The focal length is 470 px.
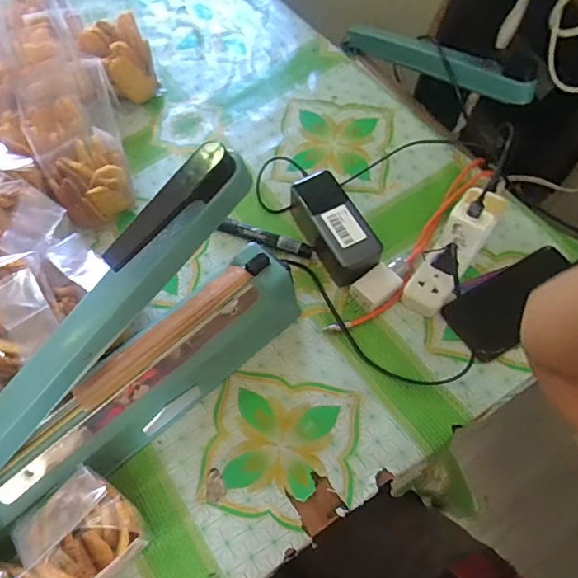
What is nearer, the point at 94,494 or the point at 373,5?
the point at 94,494

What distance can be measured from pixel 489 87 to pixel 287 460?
0.586 metres

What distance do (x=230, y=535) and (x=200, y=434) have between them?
4.08 inches

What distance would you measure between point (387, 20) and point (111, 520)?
137.6 centimetres

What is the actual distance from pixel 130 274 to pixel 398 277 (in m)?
0.318

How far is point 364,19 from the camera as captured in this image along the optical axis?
4.621ft

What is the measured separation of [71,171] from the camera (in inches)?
21.24

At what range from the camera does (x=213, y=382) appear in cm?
49.6

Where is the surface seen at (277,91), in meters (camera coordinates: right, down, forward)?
(-0.020, -0.284, 0.725)

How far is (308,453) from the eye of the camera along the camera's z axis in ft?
1.534

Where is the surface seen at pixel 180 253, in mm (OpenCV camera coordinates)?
(-83, -26, 356)

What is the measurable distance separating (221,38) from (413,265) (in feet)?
1.613

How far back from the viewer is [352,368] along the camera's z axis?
1.694 feet

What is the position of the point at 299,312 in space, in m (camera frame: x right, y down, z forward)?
(0.011, 0.029, 0.554)

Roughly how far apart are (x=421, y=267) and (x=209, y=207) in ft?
0.969

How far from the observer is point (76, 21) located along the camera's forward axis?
0.657 m

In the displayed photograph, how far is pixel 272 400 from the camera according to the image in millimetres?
494

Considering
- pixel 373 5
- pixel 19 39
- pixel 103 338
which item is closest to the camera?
pixel 103 338

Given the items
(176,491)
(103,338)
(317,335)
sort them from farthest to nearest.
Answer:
(317,335), (176,491), (103,338)

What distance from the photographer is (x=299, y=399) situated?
0.499 meters

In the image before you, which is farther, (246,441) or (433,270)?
(433,270)

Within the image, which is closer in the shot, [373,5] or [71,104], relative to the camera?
[71,104]

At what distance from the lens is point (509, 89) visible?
69.0 centimetres
